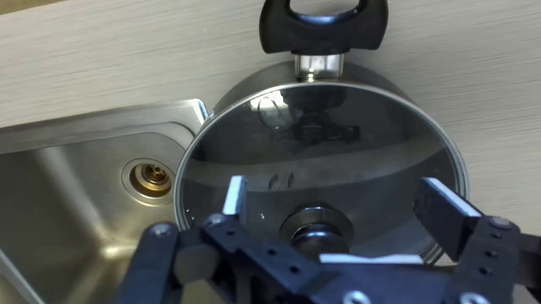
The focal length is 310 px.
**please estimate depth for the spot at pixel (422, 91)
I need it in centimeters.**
32.9 cm

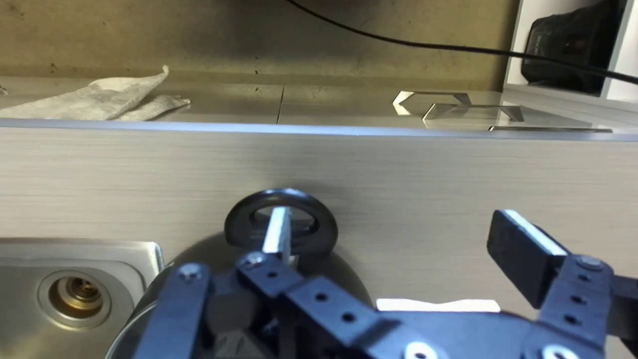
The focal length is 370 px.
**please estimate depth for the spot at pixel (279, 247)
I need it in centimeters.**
12.5 cm

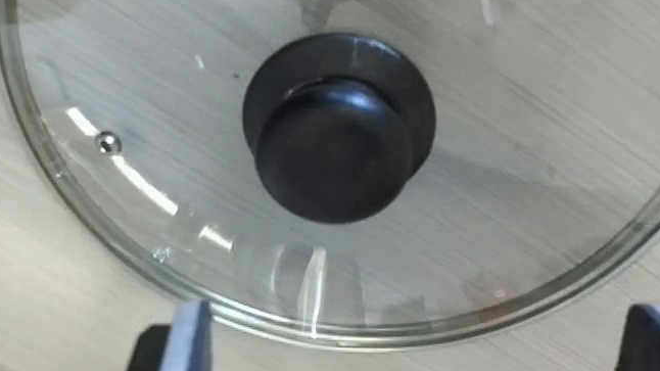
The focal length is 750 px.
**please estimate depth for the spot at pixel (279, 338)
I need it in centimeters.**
32.7 cm

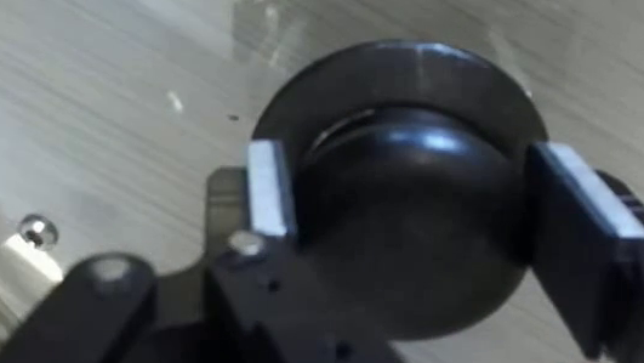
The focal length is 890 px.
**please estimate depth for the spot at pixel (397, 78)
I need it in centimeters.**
17.0 cm

